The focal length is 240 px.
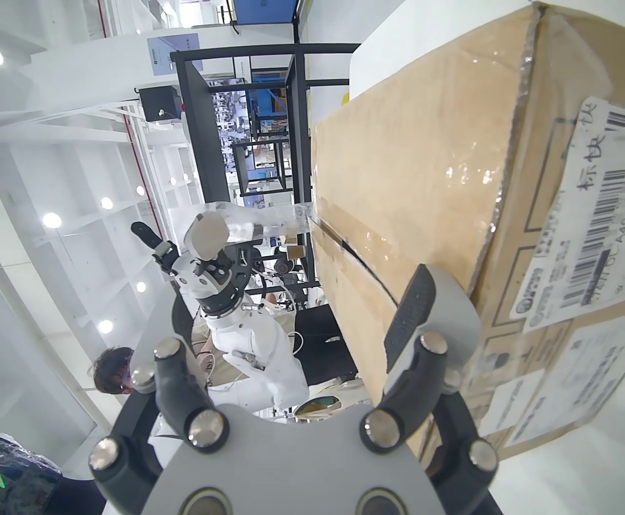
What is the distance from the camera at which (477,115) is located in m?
0.079

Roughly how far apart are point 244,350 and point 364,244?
0.309 meters

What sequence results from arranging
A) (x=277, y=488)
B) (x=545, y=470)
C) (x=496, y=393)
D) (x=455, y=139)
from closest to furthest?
(x=277, y=488)
(x=455, y=139)
(x=496, y=393)
(x=545, y=470)

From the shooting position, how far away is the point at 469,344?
0.071 metres

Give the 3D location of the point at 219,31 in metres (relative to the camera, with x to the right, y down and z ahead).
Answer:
(-1.333, -3.481, 3.362)

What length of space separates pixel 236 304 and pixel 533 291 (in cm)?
32.7

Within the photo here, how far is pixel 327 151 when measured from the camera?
217 millimetres

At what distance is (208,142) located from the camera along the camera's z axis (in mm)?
822

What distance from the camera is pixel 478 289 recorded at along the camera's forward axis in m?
0.083

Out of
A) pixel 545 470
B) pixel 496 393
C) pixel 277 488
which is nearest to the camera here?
pixel 277 488

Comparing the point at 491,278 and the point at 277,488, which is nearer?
the point at 277,488

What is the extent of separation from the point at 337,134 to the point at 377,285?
0.124 m

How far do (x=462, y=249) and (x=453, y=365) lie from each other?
0.126 feet

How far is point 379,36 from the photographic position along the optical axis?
0.394 m

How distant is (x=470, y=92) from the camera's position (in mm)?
80

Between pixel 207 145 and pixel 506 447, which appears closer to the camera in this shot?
pixel 506 447

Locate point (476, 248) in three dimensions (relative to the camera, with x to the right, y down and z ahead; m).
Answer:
(0.064, -0.003, 0.085)

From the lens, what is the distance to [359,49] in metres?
0.479

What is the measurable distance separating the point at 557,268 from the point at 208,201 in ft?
2.759

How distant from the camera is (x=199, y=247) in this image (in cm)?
25.3

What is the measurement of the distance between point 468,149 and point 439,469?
0.325ft

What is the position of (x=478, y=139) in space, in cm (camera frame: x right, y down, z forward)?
(6.3, -4.2, 8.0)
